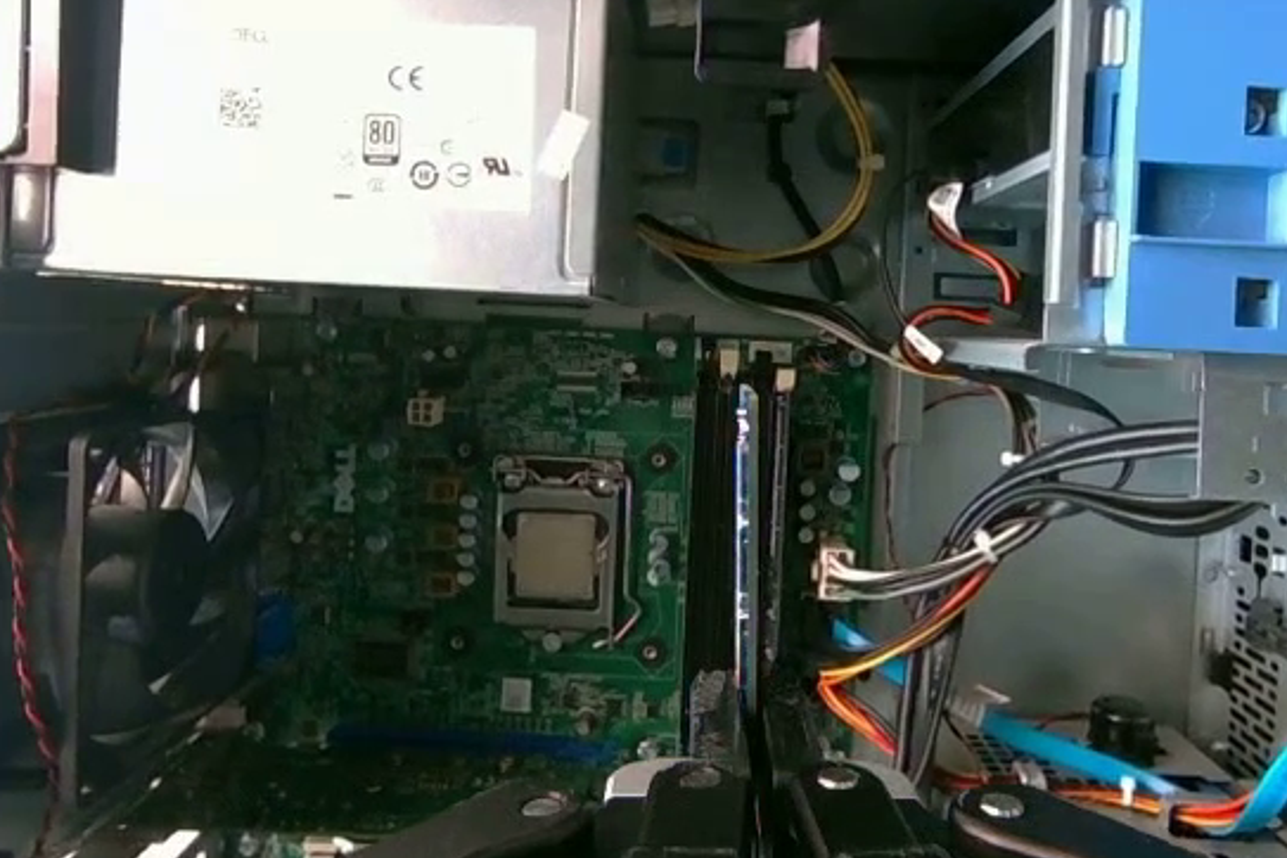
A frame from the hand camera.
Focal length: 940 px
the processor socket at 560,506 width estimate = 47 mm.
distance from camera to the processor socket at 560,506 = 359 mm.
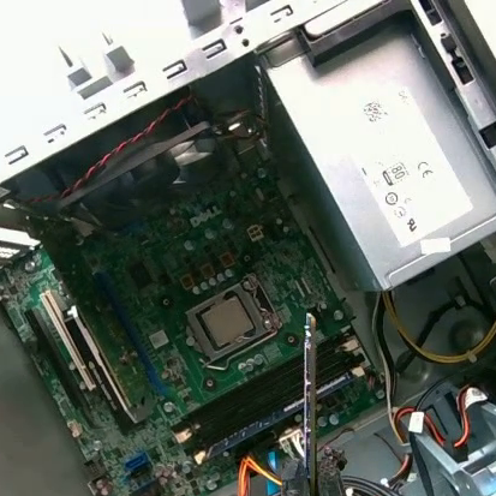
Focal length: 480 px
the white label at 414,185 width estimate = 42 mm.
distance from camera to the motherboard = 388 mm.
